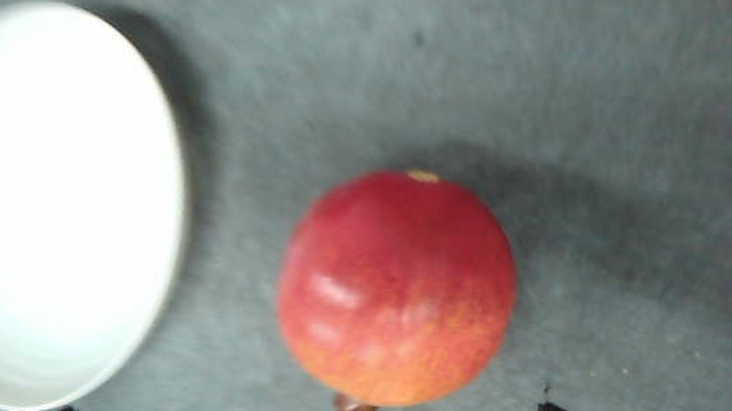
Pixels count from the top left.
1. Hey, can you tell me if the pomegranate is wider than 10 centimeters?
No.
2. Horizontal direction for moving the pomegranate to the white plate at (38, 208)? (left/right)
Left.
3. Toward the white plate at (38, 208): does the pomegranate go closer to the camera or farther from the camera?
Farther.
